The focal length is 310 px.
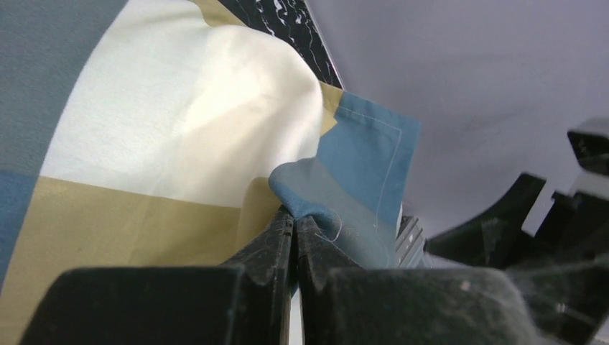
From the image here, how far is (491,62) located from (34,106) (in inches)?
22.25

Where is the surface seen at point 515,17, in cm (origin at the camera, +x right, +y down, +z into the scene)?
(31.2, -22.7, 44.0)

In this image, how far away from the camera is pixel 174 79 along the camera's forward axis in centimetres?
19.6

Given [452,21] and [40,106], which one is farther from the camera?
[452,21]

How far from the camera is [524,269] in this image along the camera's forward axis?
228mm

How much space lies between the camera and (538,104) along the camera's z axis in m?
0.47

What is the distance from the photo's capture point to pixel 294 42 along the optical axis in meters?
0.55

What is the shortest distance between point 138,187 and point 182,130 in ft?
0.14

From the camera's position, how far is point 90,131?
16.5 centimetres

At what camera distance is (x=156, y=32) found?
19.3 cm

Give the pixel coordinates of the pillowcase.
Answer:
(345, 172)

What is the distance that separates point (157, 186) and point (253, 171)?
2.42 inches

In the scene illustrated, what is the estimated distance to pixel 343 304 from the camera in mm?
32

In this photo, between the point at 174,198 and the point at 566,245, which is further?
the point at 566,245

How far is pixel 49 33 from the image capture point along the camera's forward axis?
15.4cm

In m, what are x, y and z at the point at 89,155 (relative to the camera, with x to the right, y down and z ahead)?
(-0.112, -0.011, 0.164)

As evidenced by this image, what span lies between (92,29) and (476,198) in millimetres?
647

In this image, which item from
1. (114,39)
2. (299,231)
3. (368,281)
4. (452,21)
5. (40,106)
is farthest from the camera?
(452,21)
